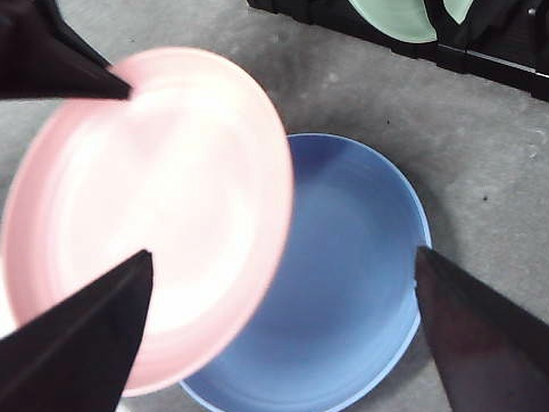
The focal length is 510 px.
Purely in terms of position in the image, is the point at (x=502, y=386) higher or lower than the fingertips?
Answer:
In the image, the point at (x=502, y=386) appears lower than the fingertips.
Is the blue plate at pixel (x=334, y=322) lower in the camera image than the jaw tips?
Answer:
Yes.
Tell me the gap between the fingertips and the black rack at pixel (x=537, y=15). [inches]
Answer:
10.7 in, roughly.
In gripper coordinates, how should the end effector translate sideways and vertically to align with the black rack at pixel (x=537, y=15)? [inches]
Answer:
You'd move 6.2 in to the right and 1.2 in up.
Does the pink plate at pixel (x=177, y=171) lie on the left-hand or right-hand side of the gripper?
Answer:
Left.
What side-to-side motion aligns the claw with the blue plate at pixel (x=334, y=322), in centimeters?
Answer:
3.3 cm to the right, roughly.
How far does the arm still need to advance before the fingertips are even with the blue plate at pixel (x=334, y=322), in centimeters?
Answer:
Around 15.8 cm forward.
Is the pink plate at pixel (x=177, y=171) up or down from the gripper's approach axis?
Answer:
Move down.
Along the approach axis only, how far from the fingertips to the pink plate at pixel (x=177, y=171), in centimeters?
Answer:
I'd say 18.9 cm.
